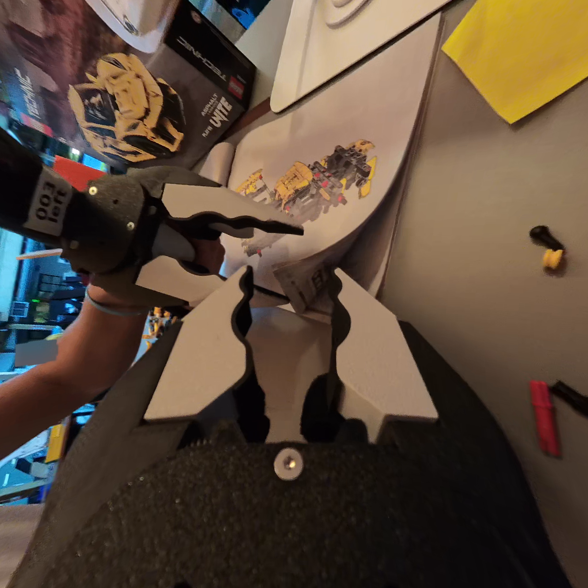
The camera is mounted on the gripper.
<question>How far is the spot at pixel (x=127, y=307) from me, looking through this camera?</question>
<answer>roughly 279 millimetres</answer>
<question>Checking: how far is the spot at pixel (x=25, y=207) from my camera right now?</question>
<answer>roughly 139 millimetres</answer>
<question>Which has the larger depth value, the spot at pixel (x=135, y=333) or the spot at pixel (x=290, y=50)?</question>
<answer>the spot at pixel (x=135, y=333)</answer>
